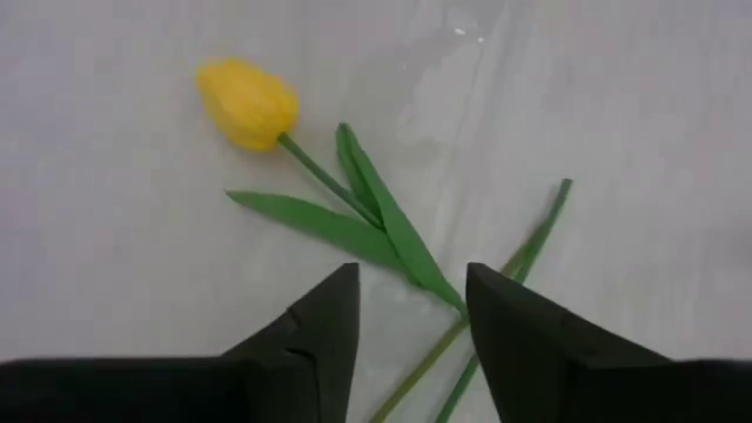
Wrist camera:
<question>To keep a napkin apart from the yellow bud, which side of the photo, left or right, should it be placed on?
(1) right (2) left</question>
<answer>1</answer>
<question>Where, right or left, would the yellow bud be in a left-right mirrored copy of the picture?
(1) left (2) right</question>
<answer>2</answer>
